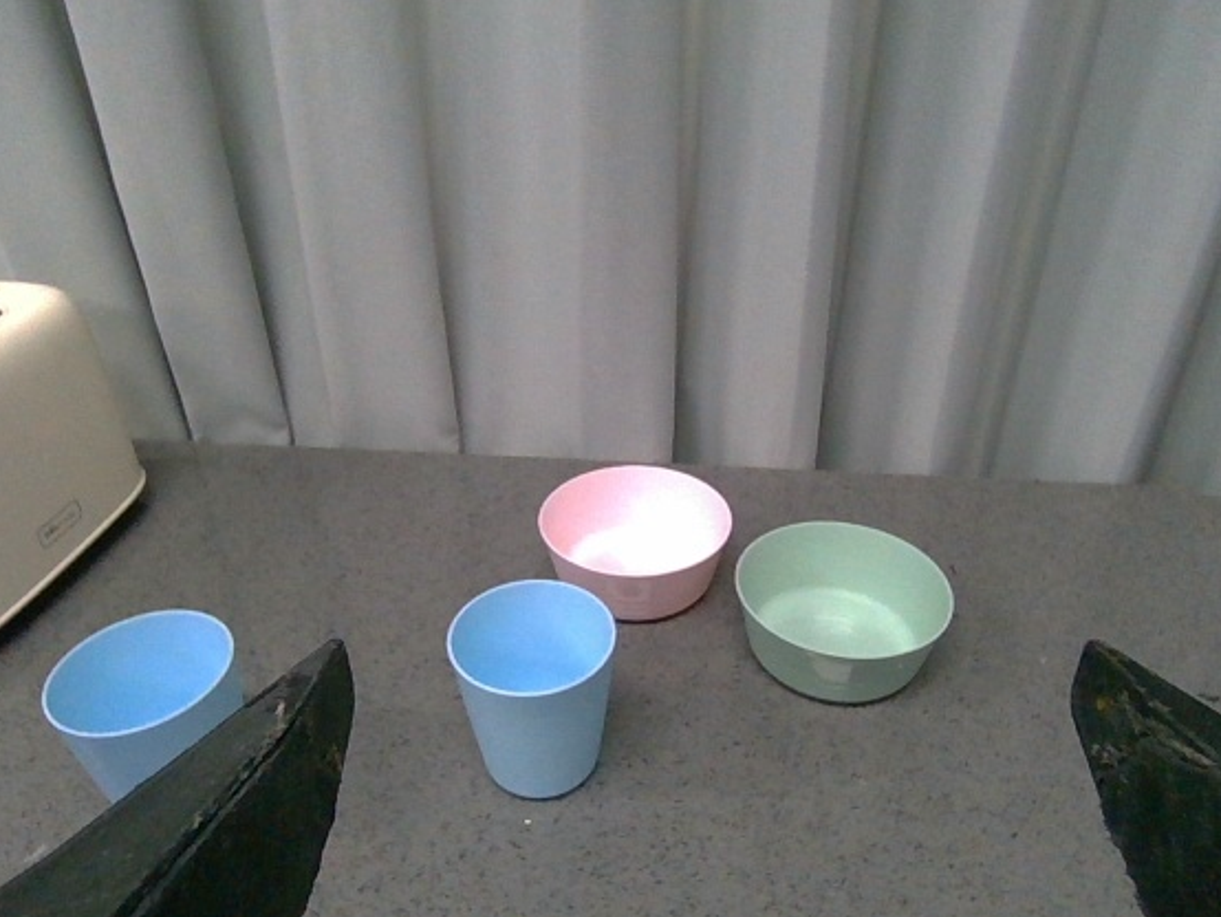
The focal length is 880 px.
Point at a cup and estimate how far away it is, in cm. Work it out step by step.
Position in the image: (530, 644)
Edge pixels: (532, 580), (532, 796)
Apparent size = 796 − 580 = 216 px
True size ≈ 10.2 cm
Depth = focal length × true size / apparent size = 880 × 10.2 / 216 = 41.6 cm
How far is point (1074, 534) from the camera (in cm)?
61.7
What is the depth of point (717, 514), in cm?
56.7
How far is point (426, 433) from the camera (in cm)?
71.0
